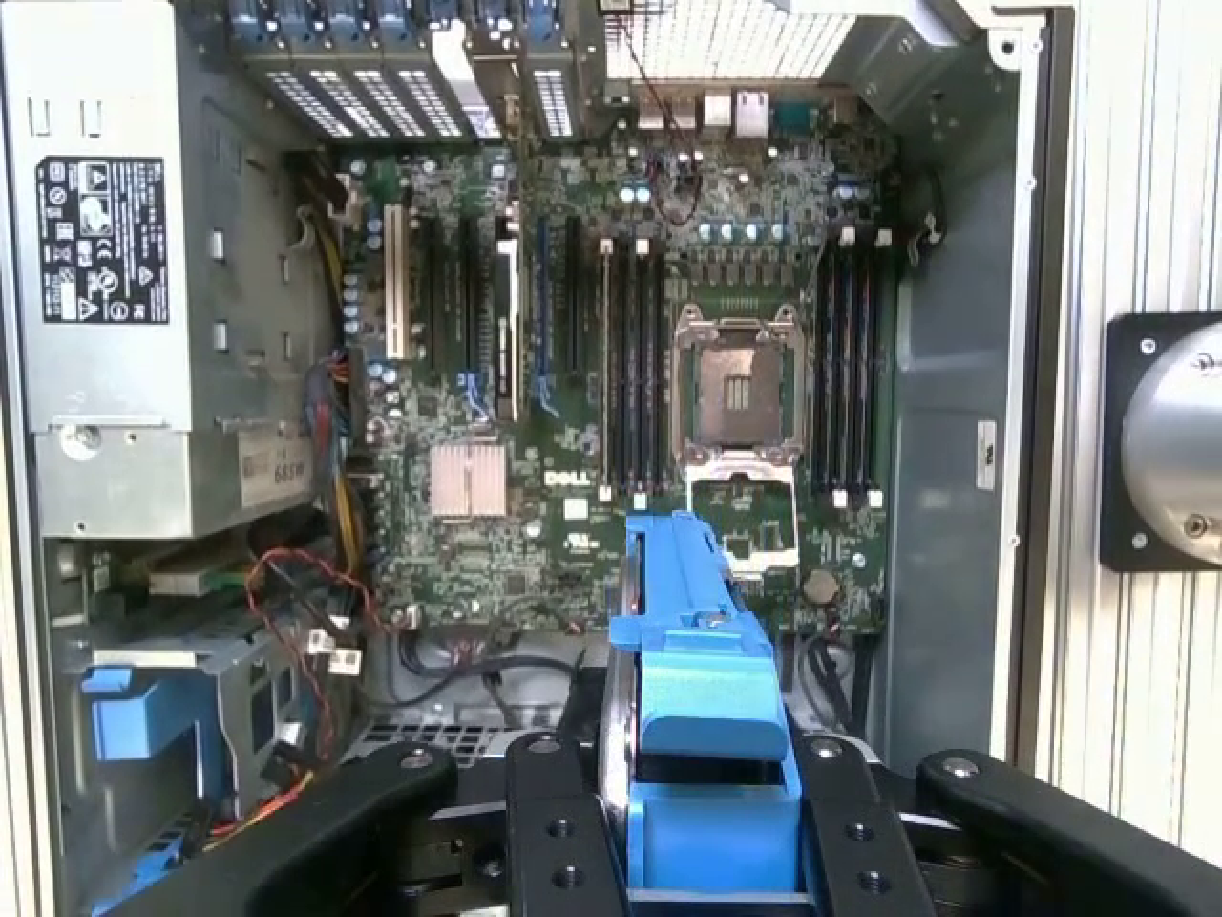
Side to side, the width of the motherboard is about 315mm.
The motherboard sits 440mm from the camera.
